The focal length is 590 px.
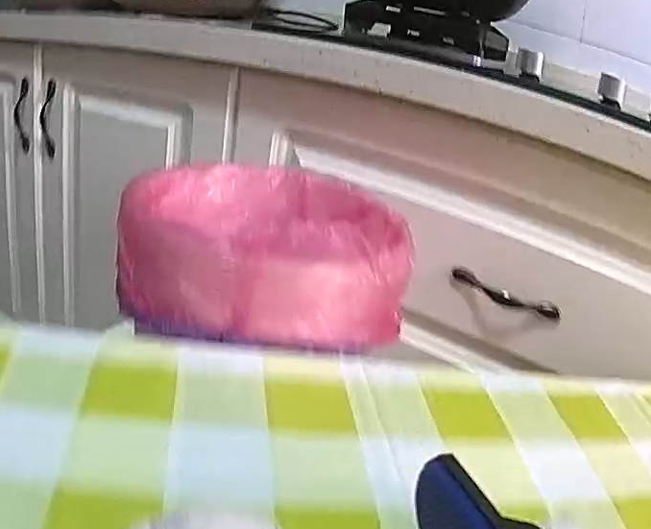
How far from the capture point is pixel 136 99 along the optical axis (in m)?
0.767

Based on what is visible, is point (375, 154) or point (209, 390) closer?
point (209, 390)

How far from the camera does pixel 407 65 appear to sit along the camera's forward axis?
1.858 ft

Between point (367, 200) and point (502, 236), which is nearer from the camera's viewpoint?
point (367, 200)

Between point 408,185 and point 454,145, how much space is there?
7.3cm

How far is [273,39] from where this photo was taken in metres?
0.621

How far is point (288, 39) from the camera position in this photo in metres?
0.613

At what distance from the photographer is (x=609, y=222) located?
54.4 cm

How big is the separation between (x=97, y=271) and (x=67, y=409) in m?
0.645

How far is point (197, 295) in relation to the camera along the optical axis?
1.311 feet

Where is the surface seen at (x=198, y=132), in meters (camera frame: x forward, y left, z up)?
(0.738, 0.158, 0.170)

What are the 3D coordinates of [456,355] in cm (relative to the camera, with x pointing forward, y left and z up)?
(66.6, -15.3, -10.1)

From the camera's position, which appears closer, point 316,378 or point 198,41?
point 316,378

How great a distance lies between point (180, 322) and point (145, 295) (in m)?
0.035

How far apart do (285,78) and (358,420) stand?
0.427 metres

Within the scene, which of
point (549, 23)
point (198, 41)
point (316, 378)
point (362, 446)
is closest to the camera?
point (362, 446)

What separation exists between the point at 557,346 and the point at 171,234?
42.9cm

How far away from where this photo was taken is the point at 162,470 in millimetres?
290

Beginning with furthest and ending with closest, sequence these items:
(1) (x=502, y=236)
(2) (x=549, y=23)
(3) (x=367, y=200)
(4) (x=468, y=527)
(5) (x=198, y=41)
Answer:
(2) (x=549, y=23)
(5) (x=198, y=41)
(1) (x=502, y=236)
(3) (x=367, y=200)
(4) (x=468, y=527)

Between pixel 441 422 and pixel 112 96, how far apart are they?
652 mm

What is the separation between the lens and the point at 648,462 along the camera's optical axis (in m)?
0.377

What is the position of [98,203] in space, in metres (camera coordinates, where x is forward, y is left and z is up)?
(0.866, 0.347, 0.098)

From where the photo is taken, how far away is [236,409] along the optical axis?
0.349 meters
